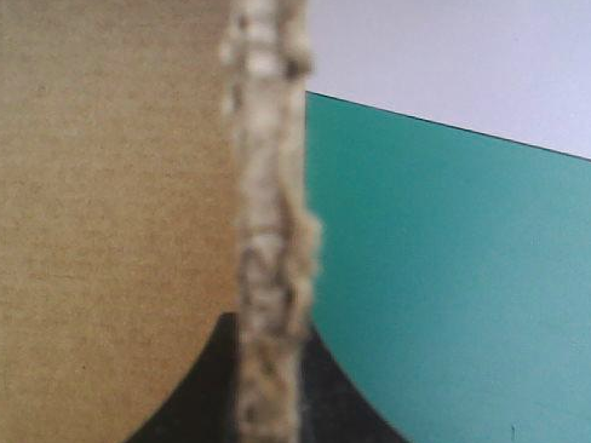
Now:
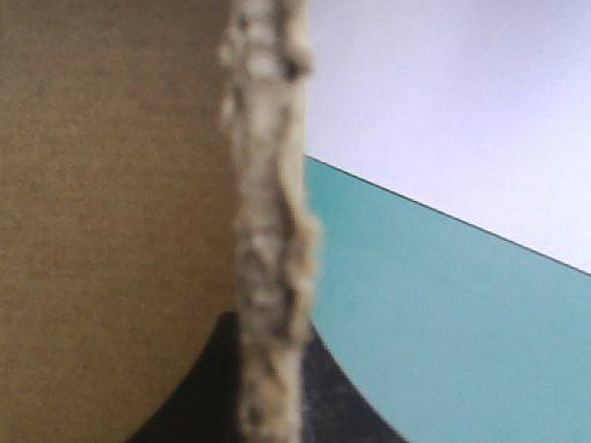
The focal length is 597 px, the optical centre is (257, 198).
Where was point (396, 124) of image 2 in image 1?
[464, 66]
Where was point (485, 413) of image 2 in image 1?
[531, 303]
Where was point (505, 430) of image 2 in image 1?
[550, 316]
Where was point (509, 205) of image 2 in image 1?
[573, 121]
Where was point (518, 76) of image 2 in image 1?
out of view
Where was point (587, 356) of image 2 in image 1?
out of view
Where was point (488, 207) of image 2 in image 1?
[552, 127]
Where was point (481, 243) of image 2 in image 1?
[541, 160]
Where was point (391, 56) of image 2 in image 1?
[464, 6]
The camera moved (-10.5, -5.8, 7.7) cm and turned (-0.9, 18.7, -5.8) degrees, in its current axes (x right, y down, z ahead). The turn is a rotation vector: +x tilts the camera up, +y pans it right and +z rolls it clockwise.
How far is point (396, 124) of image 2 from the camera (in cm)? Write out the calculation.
In image 1: (464, 66)
Lens distortion: small
Without the rotation = (464, 66) rotated by (0.9, -18.7, 5.8) degrees = (274, 75)
Disparity in x = 274 - 396 = -122 px
Pixels from centre = 274 - 257 = 17 px
Depth = (focal length · move right - pixels from centre · move ahead) / disparity = (597 · (-10.5) - 17 · 7.7) / (-122) = (-6268.5 - 130.9) / (-122) = -6399.4 / (-122) = 52.5 cm
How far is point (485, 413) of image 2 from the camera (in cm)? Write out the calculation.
In image 1: (531, 303)
Lens distortion: small
Without the rotation = (531, 303) rotated by (0.9, -18.7, 5.8) degrees = (309, 300)
Disparity in x = 309 - 485 = -176 px
Pixels from centre = 309 - 257 = 52 px
Depth = (focal length · move right - pixels from centre · move ahead) / disparity = (597 · (-10.5) - 52 · 7.7) / (-176) = (-6268.5 - 400.4) / (-176) = -6668.9 / (-176) = 37.9 cm
